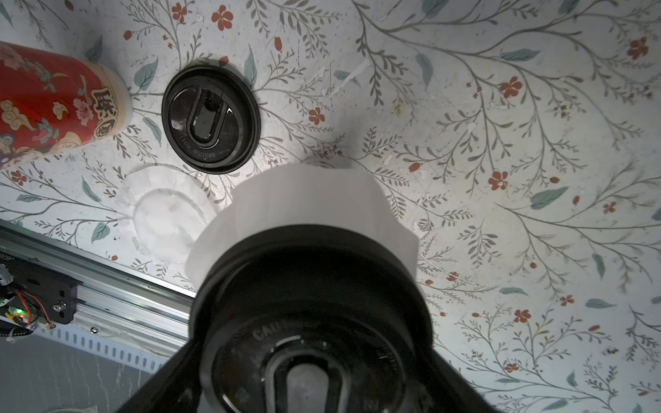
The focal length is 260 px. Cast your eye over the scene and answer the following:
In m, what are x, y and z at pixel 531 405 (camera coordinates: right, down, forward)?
(0.272, 0.253, 0.373)

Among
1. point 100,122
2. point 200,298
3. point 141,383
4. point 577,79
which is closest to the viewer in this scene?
point 200,298

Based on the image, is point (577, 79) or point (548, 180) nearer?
point (577, 79)

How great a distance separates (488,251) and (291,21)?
0.925 ft

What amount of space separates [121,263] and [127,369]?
0.178m

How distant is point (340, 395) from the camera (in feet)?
0.252

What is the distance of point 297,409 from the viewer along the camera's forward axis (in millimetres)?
77

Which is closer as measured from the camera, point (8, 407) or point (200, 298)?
point (200, 298)

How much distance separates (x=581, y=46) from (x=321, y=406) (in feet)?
0.989

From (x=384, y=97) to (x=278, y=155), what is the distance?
108mm

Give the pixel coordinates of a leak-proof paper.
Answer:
(303, 201)

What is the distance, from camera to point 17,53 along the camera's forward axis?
0.455 feet

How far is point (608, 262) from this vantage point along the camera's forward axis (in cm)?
29.3

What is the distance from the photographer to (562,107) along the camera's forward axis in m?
0.236

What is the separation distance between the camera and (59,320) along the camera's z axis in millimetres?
305

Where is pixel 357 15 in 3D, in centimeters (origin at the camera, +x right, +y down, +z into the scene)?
(2.0, -14.2, 20.7)

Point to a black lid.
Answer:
[311, 292]

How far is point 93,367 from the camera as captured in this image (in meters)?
0.347

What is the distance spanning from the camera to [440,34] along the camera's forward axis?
0.214m
